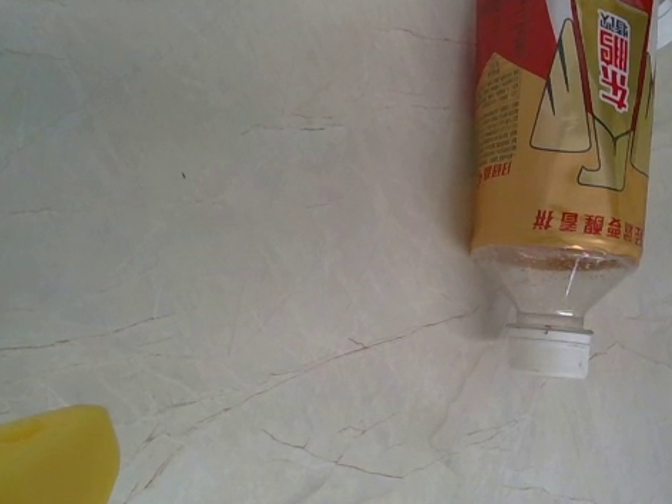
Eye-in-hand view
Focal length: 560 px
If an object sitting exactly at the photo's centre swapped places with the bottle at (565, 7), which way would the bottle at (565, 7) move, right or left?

left

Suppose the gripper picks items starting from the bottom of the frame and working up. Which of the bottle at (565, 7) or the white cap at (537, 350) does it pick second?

the bottle

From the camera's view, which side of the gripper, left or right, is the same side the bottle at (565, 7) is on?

right

